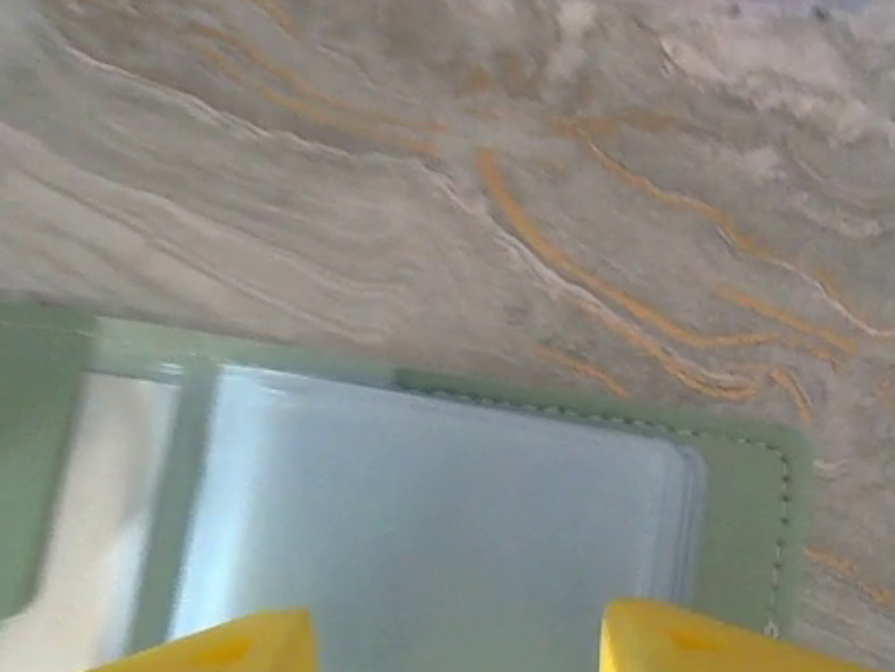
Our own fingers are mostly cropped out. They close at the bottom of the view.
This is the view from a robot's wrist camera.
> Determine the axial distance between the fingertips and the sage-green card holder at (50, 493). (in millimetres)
28 mm
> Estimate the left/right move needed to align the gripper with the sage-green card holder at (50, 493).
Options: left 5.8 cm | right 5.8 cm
left 5.8 cm
